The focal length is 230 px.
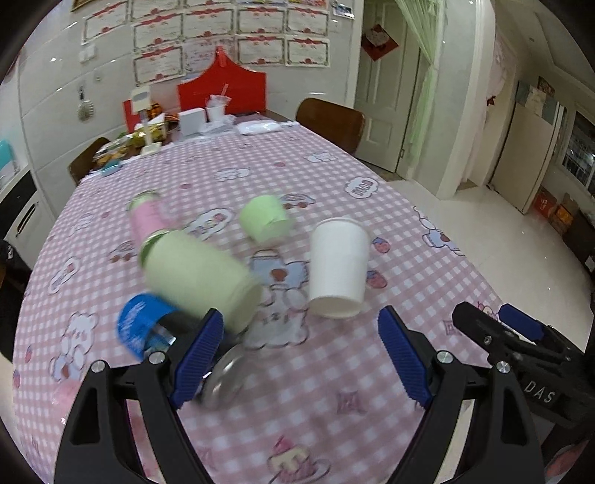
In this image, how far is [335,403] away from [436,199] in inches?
88.24

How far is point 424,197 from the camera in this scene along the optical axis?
189.6 centimetres

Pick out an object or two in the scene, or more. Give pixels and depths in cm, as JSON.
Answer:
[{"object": "blue lid", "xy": [139, 322], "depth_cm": 14.7}, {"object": "wooden chair", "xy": [330, 121], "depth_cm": 78.4}, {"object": "white paper cup", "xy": [338, 266], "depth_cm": 21.1}, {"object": "pink cup", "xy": [147, 220], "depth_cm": 24.2}, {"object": "small green cup", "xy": [264, 218], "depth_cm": 27.1}, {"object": "pink checked tablecloth", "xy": [334, 372], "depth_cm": 19.2}]

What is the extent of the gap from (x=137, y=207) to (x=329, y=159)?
430 millimetres

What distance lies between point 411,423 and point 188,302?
0.233 m

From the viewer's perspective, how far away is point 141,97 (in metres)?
0.466

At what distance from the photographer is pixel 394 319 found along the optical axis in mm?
98

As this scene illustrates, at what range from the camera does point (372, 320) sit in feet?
0.765

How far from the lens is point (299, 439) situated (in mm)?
145

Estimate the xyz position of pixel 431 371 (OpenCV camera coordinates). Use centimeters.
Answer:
(5.0, 4.6, 6.7)

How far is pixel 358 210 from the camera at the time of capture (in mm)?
376

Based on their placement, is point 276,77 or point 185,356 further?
point 276,77

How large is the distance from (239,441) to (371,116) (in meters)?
2.483

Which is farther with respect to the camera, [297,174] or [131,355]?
[297,174]

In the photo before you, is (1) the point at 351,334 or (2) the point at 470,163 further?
(2) the point at 470,163

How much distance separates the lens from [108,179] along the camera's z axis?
0.473 metres

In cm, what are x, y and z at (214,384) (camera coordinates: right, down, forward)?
(-5.8, 9.1, 12.8)

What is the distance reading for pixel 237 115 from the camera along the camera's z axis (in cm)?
90.4
